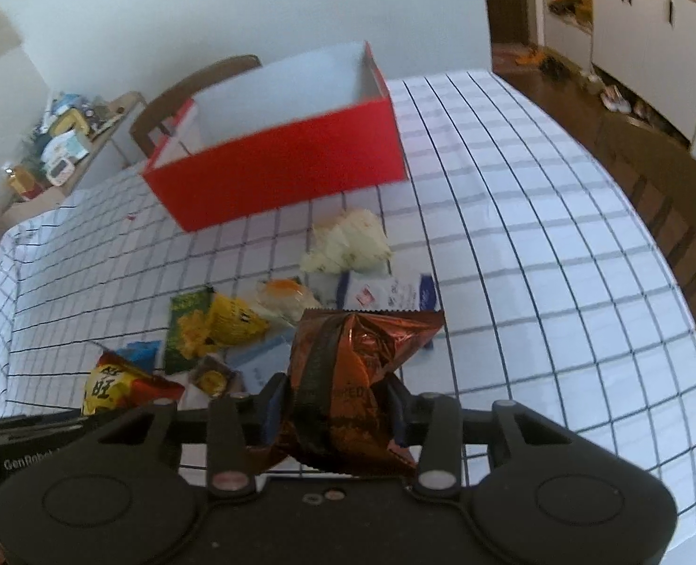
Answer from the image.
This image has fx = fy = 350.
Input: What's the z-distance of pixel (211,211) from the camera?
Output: About 384 millimeters
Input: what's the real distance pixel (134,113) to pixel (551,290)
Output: About 1290 millimeters
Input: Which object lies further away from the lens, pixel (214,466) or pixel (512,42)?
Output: Pixel (512,42)
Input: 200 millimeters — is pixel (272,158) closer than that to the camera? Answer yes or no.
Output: No
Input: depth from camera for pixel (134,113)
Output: About 951 millimeters
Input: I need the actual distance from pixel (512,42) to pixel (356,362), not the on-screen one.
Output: About 3290 millimeters
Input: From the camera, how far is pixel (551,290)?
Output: About 255 millimeters
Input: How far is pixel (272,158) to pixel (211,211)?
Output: About 111 millimeters
